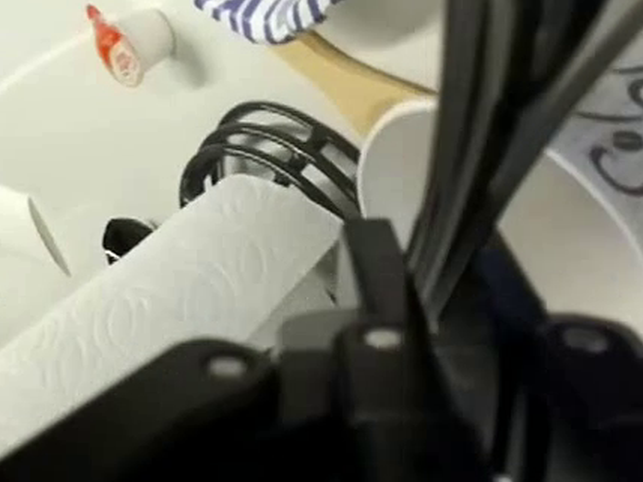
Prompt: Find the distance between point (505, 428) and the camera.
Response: Roughly 14.2 centimetres.

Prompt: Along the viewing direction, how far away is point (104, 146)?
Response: Estimated at 69.1 centimetres.

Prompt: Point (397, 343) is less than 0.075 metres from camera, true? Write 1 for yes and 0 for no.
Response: 0

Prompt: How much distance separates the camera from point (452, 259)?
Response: Somewhere near 15.0 centimetres.

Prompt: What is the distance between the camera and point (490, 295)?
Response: Looks like 14.7 centimetres.

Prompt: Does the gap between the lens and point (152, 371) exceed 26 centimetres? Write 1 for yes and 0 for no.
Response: 0

